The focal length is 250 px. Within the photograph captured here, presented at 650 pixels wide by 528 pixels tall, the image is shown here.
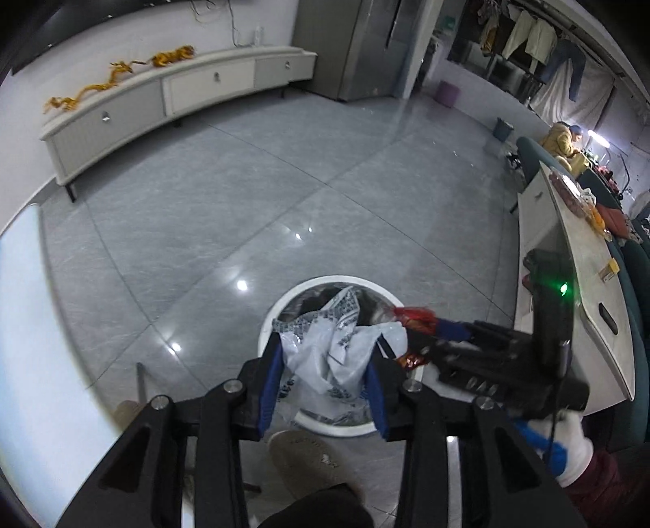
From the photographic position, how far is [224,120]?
45.81 inches

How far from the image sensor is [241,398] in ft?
0.23

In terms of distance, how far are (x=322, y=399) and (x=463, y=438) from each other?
0.07 metres

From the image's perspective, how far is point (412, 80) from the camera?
1953mm

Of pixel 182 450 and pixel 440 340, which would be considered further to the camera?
pixel 440 340

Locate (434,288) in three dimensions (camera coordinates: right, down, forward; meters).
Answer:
(0.366, 0.049, 0.760)

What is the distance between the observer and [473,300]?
2.519 feet

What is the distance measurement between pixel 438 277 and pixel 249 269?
0.61 m

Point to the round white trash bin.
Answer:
(272,313)

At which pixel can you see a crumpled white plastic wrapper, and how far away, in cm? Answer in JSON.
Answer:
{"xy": [333, 345], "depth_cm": 10.6}

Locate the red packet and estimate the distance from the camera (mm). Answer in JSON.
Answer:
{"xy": [412, 315], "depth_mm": 221}

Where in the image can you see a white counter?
(577,276)

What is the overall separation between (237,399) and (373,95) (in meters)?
2.39

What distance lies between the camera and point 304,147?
3.571ft

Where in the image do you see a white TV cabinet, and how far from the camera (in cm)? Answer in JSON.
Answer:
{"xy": [171, 89], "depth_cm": 79.9}

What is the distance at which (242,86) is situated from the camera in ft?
3.72

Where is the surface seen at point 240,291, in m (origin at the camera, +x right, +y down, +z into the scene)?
(-0.216, 0.047, 0.640)

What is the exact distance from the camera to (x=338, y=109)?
4.877 ft

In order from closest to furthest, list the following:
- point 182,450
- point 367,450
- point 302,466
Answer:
1. point 182,450
2. point 302,466
3. point 367,450

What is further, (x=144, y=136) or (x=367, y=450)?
(x=144, y=136)

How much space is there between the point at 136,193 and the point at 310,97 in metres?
1.44

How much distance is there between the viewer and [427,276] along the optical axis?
783 mm
